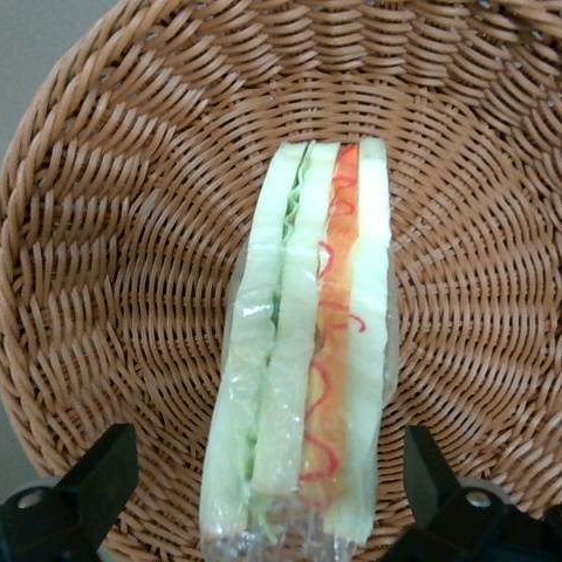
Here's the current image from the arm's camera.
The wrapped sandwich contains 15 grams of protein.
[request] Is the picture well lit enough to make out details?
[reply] Yes, the lighting is even and bright enough to see details, though the image is slightly soft.
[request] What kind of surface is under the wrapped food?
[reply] It is resting on the woven bottom of a round brown wicker basket.
[request] How far off is the sandwich seen at 305,353 from the fingertips in each gripper direction in cm?
[reply] 1.1 to the right, 3.7 up and 2.2 back
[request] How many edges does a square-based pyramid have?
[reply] A square-based pyramid has eight edges.
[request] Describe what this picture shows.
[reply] A sandwich in clear plastic wrap, with green and orange fillings and squiggles of red sauce, lies in a round wicker basket between two black gripper fingers.
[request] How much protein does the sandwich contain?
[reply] The sandwich contains 15 grams of protein.
